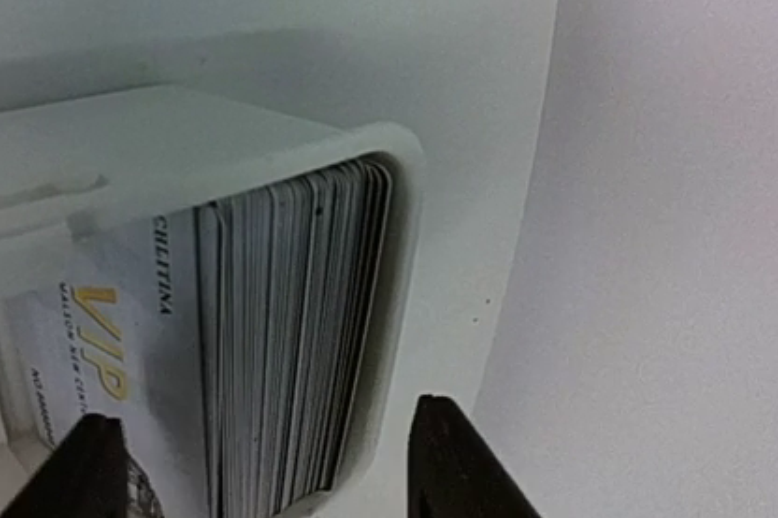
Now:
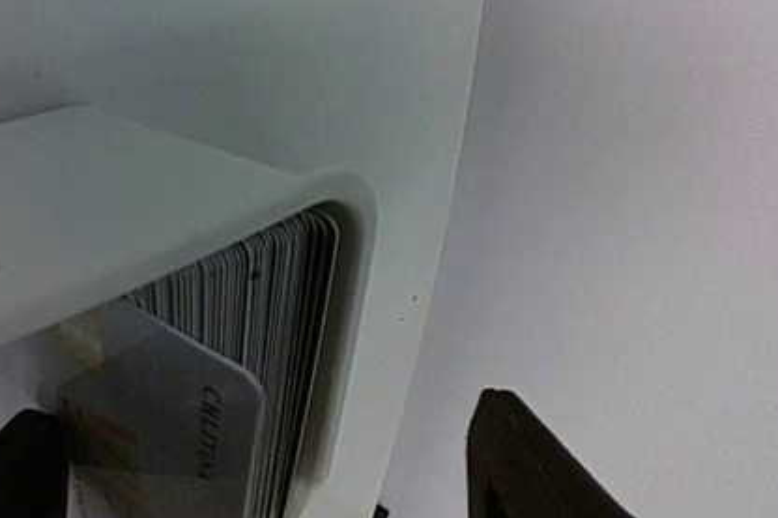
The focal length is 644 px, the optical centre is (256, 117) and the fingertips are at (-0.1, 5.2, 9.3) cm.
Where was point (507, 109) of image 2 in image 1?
[570, 142]
